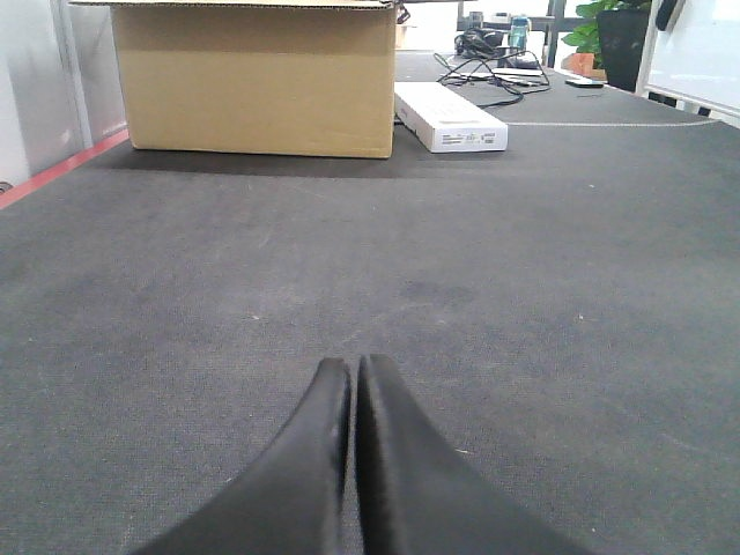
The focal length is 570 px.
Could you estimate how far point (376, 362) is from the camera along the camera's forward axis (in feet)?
0.37

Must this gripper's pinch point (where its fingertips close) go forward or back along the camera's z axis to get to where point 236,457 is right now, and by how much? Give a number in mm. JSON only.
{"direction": "forward", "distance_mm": 220}

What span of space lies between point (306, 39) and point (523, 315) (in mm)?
605

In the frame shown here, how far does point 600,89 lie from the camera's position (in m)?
1.80

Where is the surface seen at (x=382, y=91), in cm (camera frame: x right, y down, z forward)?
(4.0, -26.5, 94.3)

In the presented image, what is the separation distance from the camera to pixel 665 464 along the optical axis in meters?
0.34

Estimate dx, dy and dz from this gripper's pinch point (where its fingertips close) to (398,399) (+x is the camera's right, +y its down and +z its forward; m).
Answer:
(0.007, -0.005, -0.022)

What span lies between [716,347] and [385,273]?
285mm

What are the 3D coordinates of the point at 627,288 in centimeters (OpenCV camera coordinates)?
(25.5, 3.4, 54.7)

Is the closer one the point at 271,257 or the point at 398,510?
the point at 398,510

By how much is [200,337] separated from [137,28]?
25.60 inches

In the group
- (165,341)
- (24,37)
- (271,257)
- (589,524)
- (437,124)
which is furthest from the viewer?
(437,124)

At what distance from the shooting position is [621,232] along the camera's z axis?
0.68 m

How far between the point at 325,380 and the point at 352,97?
0.88 m

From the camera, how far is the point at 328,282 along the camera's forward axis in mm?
552

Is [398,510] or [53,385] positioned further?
[53,385]

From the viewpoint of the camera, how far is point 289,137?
0.98m

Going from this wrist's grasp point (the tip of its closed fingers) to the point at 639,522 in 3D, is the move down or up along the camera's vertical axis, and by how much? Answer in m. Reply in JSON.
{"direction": "down", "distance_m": 0.111}

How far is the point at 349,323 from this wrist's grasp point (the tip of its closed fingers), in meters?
0.36

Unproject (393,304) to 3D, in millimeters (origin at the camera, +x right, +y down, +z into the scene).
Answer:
(32, 47, 513)

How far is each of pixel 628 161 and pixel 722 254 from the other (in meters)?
0.41

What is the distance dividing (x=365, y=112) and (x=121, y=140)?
48.4cm

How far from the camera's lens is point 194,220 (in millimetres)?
704

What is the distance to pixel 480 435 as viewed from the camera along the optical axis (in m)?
0.36

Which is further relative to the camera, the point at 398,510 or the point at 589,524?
the point at 589,524

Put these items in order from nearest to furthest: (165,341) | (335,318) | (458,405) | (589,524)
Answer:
(589,524), (458,405), (165,341), (335,318)

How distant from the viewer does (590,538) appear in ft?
0.96
